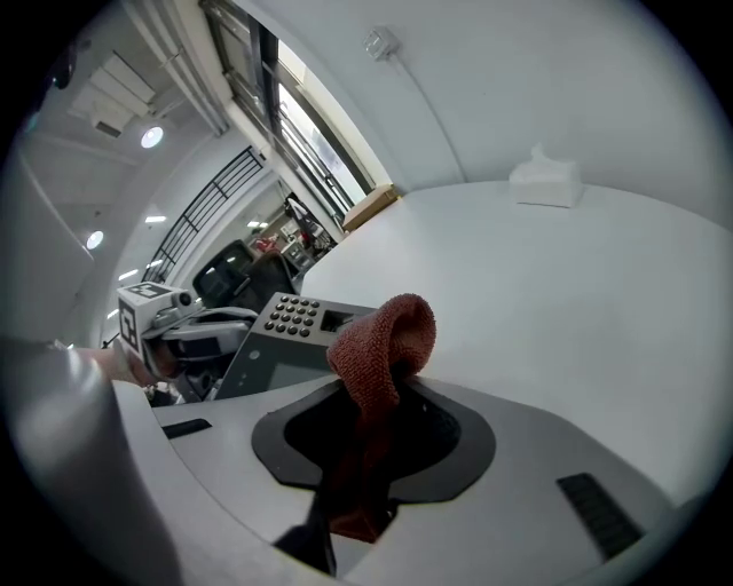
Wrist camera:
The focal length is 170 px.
Measure how far the cloth located at (383, 339) and the surface at (218, 214) are from each other. Use a full sentence.
Answer:
The distance from the cloth located at (383, 339) to the surface at (218, 214) is 5.22 meters.
Farther one, the surface at (225, 303) or the cloth located at (383, 339)? Use a full sentence.
Answer:
Checking the surface at (225, 303) against the cloth located at (383, 339), the farther from the camera turns out to be the surface at (225, 303).
How much farther into the scene does the surface at (284, 243) lie than the surface at (433, 176)? Use a full sentence.
Answer:
Compared with the surface at (433, 176), the surface at (284, 243) is farther from the lens by 3.08 meters.
